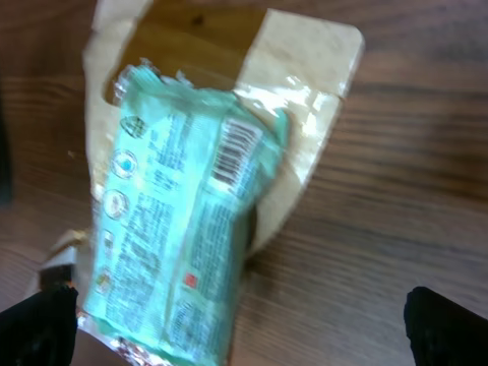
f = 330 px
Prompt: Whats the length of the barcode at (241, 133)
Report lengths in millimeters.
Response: 26

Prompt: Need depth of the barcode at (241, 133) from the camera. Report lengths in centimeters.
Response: 13.3

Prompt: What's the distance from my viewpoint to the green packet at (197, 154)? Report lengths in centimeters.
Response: 13.7

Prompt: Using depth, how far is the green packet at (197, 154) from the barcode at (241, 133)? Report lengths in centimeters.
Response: 2.0

